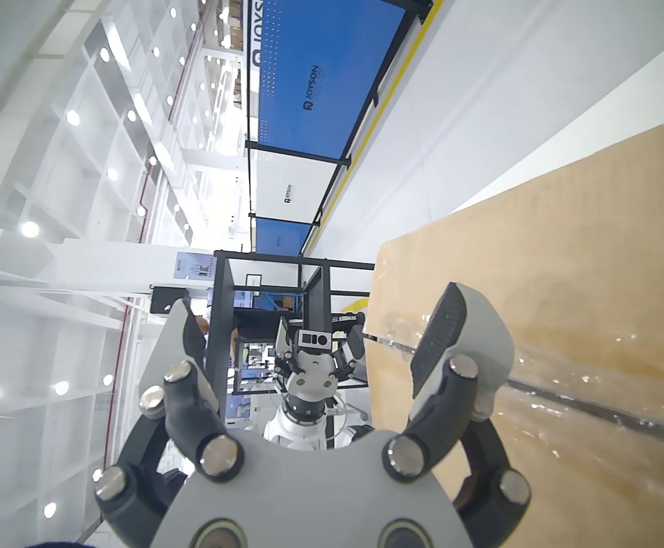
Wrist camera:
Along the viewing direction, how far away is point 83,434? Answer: Measured from the camera, point 83,434 is 3.37 metres away.
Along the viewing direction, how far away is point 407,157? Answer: Measured from the camera, point 407,157 is 1.59 metres away.
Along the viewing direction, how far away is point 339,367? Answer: Measured from the camera, point 339,367 is 0.36 metres away.
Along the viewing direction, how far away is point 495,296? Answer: Measured from the camera, point 495,296 is 0.15 metres away.
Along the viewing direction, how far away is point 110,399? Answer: Measured from the camera, point 110,399 is 3.97 metres away.
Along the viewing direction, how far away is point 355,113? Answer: Measured from the camera, point 355,113 is 2.14 metres away.
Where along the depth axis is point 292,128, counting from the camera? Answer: Point 292,128 lies at roughly 2.27 metres from the camera.
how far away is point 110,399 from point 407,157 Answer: Taking depth into account, point 407,157 and point 110,399 are 5.46 metres apart.
